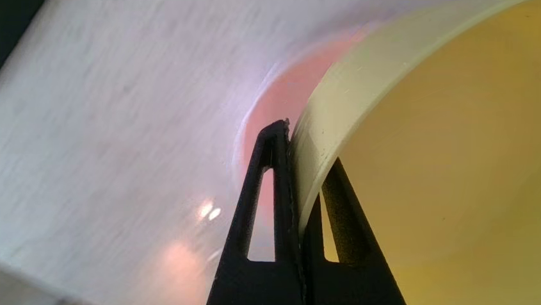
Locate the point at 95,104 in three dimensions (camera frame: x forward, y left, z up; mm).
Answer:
(229, 99, 27)

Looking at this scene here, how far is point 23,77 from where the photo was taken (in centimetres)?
21.5

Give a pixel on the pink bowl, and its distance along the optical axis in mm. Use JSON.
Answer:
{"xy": [279, 102], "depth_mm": 234}

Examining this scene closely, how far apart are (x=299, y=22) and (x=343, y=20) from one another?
0.076ft

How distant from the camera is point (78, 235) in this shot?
0.272 meters

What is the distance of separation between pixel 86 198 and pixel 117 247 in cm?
4.5

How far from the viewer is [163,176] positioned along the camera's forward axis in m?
0.259

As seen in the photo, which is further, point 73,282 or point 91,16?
point 73,282

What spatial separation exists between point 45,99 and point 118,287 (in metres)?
0.151

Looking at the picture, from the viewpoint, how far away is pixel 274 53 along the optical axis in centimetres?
22.8

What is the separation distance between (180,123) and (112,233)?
0.096 m

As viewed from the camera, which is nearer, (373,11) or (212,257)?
(373,11)

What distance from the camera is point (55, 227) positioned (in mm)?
266

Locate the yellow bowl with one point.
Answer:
(476, 175)

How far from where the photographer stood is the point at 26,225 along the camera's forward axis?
26.2cm

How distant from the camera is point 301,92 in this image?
23.3 centimetres

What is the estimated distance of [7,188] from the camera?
0.247m

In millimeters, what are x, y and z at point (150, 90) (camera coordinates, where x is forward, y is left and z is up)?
(229, 67, 35)
